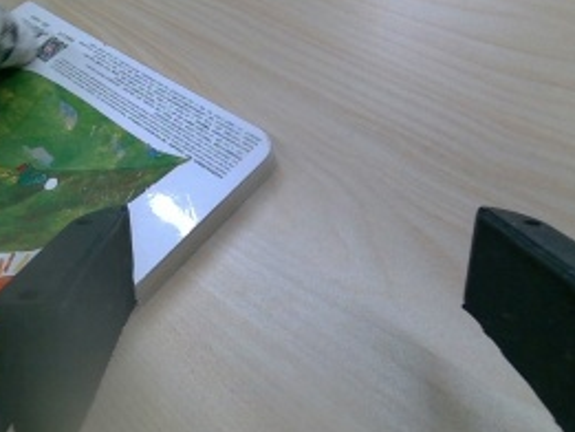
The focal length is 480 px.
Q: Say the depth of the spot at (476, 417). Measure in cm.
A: 13 centimeters
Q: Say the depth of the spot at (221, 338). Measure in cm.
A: 14 centimeters
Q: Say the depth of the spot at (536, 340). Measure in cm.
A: 8 centimeters
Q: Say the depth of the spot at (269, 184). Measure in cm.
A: 18 centimeters
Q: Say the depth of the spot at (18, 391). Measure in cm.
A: 6 centimeters
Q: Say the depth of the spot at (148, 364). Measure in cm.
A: 14 centimeters
